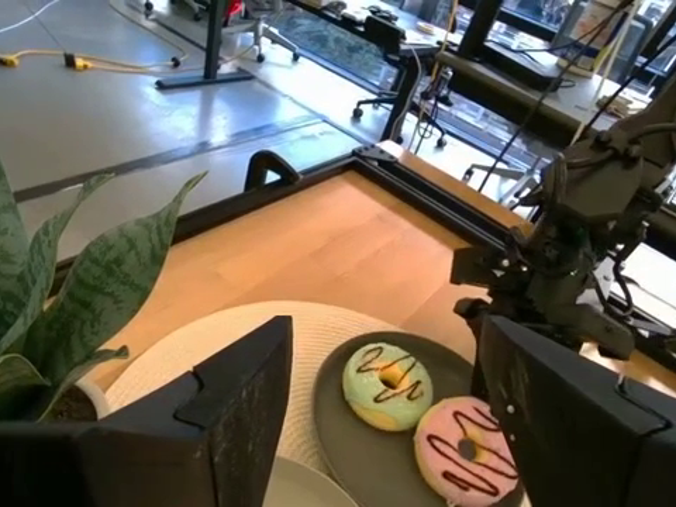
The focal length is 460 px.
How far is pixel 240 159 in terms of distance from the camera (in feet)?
9.452

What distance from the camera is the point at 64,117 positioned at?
8.945 feet

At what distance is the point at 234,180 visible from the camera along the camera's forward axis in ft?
8.804

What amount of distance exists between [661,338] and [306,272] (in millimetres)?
535

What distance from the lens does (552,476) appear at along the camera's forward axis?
0.072 m

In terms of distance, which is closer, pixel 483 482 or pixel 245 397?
pixel 245 397

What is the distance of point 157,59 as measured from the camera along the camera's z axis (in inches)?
145.28

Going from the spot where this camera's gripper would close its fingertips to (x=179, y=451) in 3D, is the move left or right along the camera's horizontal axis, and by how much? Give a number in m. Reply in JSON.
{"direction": "left", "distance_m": 0.027}

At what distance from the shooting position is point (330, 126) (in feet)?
12.058

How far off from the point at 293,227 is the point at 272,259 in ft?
0.260

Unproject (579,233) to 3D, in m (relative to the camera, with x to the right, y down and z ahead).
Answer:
(0.192, -0.016, 0.363)

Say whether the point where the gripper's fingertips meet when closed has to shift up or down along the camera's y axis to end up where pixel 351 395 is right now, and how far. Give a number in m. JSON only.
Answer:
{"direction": "down", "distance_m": 0.103}

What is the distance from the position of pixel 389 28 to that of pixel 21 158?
235.2 cm

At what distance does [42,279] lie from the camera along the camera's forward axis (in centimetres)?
18.8

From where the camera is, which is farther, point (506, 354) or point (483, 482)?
point (483, 482)

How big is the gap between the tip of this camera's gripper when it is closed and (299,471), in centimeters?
27.8

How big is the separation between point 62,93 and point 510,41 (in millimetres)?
2770

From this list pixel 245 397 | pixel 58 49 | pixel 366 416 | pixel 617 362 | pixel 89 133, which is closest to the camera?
pixel 245 397

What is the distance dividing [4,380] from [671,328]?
0.813 m

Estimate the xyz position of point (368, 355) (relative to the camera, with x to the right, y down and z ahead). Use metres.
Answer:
(0.028, 0.095, 0.423)

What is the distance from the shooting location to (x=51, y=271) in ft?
0.598

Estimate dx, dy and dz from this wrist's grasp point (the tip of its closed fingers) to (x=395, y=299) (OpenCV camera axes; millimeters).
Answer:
(61, 36, 450)

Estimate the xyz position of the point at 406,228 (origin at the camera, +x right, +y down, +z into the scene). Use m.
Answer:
(0.105, -0.038, 0.709)

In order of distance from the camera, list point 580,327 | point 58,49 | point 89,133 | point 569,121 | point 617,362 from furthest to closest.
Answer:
point 58,49 → point 89,133 → point 569,121 → point 617,362 → point 580,327

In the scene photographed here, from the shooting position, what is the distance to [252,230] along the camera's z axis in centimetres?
58.0

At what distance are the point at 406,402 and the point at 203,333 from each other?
195mm

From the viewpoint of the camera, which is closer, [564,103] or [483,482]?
[483,482]
